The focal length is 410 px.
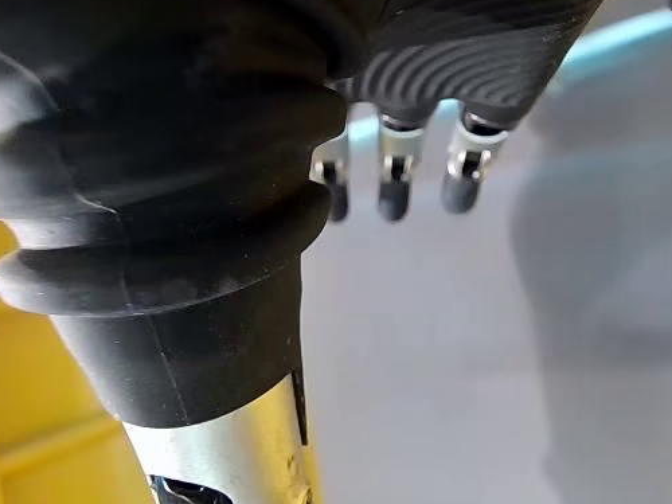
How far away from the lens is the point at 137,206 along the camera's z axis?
0.204 feet

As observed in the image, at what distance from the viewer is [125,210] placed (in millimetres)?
62

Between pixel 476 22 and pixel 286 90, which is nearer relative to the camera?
pixel 286 90

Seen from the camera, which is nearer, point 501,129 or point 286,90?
point 286,90

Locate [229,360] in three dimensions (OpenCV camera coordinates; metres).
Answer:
(-0.022, 0.023, 0.083)

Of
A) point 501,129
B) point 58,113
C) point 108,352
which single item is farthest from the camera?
point 501,129

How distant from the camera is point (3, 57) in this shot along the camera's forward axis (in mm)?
47

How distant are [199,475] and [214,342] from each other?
0.039 m

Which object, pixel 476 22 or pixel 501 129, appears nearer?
pixel 476 22

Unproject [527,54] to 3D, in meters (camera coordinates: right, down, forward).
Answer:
(0.046, -0.047, 0.099)

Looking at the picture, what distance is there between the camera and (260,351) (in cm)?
8.4

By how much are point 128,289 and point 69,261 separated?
1.1 cm

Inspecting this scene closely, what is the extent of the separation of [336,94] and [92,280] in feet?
0.166

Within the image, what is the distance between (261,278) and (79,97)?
1.41 inches

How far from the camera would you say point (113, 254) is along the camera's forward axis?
0.217 ft

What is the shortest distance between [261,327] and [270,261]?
1.9 centimetres

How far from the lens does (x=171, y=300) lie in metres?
0.065

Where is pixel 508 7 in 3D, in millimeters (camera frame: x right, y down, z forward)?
(35, -50, 85)

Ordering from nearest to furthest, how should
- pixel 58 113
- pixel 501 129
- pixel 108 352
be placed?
1. pixel 58 113
2. pixel 108 352
3. pixel 501 129

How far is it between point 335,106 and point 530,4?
0.160ft

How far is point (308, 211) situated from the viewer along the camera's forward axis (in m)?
0.076

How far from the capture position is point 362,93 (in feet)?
0.378

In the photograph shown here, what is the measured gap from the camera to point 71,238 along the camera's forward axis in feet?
0.216
